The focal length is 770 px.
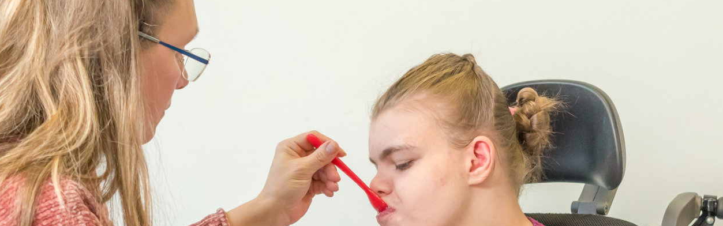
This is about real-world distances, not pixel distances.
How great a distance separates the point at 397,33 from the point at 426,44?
7 centimetres

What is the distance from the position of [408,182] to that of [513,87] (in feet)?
0.89

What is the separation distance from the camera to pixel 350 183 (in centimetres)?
170

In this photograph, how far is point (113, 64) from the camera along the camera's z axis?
89 cm

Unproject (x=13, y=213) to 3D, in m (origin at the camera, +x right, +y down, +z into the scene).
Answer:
(-0.35, 0.10, 0.77)

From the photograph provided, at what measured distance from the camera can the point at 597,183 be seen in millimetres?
1206

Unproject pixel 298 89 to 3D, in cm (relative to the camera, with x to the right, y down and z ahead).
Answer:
(-14, -5, 172)

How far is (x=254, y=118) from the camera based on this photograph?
5.76ft

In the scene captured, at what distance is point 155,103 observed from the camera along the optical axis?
3.37 feet

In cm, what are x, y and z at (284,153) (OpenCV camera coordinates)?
(-13, 7, 126)

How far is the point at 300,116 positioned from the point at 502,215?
0.67 m

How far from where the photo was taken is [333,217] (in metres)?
1.73

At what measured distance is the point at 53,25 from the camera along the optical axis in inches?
34.5

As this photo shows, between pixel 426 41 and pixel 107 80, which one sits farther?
pixel 426 41

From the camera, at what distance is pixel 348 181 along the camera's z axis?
1699mm

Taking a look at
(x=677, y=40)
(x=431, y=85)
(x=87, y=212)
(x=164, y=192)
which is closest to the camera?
(x=87, y=212)

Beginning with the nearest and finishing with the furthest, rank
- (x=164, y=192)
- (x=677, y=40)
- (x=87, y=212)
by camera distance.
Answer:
(x=87, y=212) < (x=677, y=40) < (x=164, y=192)

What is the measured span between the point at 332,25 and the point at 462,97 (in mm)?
561

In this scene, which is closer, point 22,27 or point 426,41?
point 22,27

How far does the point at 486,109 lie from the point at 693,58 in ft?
1.72

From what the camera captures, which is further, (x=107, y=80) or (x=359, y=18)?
(x=359, y=18)

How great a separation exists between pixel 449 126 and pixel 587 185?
0.99ft

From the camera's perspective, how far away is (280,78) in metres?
1.73
